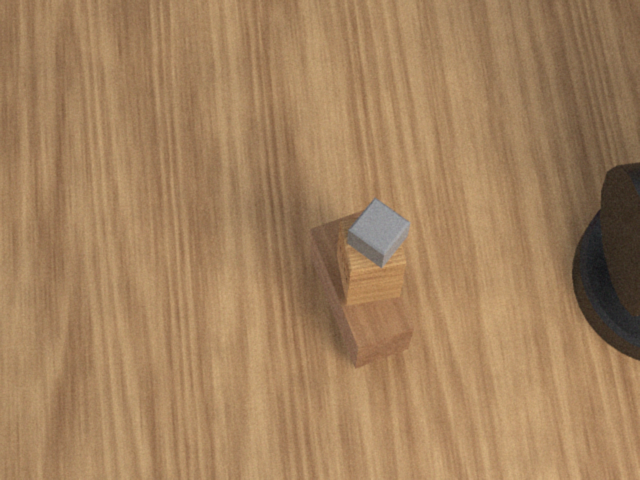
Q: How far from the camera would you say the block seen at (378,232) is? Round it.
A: The z-distance from the camera to the block seen at (378,232) is 73cm.
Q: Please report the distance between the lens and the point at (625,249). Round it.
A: From the viewpoint of this photo, the point at (625,249) is 78cm away.
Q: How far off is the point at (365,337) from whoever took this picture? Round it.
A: From the viewpoint of this photo, the point at (365,337) is 81cm away.
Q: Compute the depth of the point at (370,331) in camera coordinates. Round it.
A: The estimated depth of the point at (370,331) from the camera is 81cm.
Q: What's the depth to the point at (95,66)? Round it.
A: Along the camera's viewing axis, the point at (95,66) is 95cm out.
